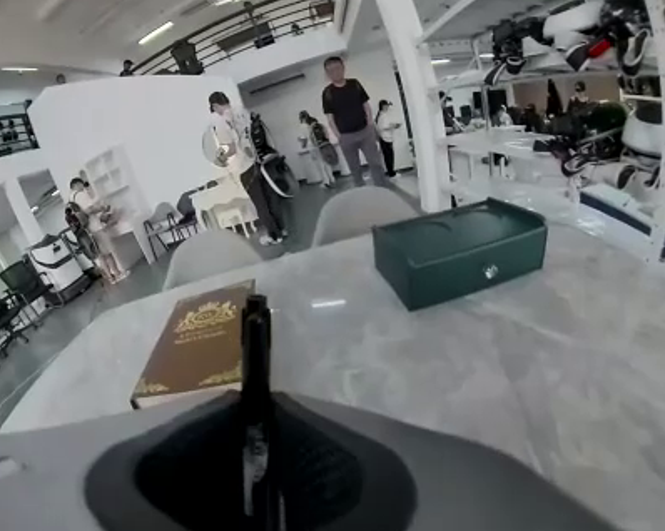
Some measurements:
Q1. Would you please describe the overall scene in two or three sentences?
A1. The camera looks across a pale, marble-patterned table with a couple of items on it and chairs along its far side. Behind it is a large, bright indoor space where several people are standing, with white partitions and a railed upper level. Shelving holding assorted equipment stands on the right.

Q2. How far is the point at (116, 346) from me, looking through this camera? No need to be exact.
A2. 0.4 m

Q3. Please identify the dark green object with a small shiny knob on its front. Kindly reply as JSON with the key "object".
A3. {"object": "box"}

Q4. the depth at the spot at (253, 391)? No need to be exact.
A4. 0.1 m

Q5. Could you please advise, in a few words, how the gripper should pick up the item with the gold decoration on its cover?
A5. Grip it firmly across its spine and edge.

